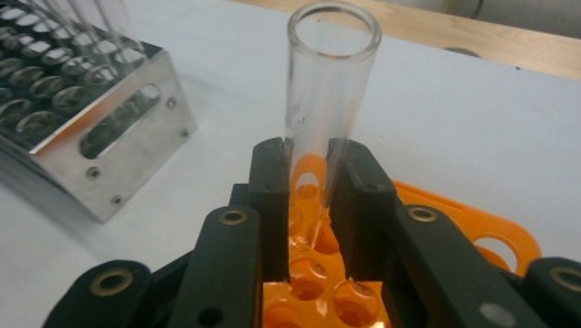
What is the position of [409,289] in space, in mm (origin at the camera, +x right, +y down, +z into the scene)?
(26, 27, 71)

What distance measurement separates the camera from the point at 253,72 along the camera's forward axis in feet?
1.019

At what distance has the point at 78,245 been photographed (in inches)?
8.31

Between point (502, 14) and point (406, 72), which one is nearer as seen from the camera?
point (406, 72)

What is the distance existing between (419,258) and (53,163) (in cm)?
19.1

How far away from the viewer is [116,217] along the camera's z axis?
8.75 inches

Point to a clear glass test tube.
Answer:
[327, 87]

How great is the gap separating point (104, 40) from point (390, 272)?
0.768 feet

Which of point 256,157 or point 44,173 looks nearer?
point 256,157

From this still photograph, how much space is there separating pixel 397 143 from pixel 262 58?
15.9cm

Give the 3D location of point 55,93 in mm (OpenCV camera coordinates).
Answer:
(-138, -42, 191)

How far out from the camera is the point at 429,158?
0.233 m

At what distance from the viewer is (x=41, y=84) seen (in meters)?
0.198

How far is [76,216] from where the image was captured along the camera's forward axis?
0.225 metres

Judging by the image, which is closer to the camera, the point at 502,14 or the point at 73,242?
the point at 73,242

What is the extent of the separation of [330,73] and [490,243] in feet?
0.421

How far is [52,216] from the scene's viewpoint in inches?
8.91

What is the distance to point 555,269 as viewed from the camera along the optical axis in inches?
2.42
